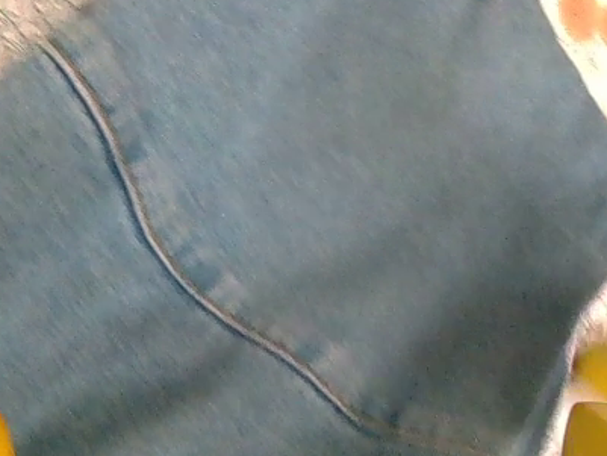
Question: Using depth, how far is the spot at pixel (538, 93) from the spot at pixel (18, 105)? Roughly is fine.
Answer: 26 cm.

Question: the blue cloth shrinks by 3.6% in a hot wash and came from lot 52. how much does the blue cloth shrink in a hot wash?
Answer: it shrinks by 3.6%.

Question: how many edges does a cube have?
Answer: twelve edges

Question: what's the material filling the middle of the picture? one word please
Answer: denim

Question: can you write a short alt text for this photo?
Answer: a close-up of blue denim with a curving seam, with bits of yellow at the lower edges.

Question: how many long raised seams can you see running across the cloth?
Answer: there's one long raised seam.

